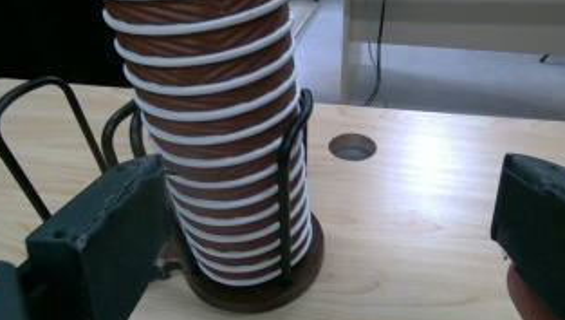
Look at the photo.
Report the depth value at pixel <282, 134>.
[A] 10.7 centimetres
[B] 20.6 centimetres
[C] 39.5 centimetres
[B] 20.6 centimetres
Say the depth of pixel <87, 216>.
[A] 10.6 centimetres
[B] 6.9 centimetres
[B] 6.9 centimetres
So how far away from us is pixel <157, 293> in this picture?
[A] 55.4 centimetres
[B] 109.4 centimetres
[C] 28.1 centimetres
[C] 28.1 centimetres
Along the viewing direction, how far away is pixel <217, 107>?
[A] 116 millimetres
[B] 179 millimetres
[B] 179 millimetres
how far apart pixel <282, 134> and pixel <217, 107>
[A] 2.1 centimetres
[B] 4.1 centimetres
[B] 4.1 centimetres
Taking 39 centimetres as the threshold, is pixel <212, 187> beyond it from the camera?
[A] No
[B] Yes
[A] No
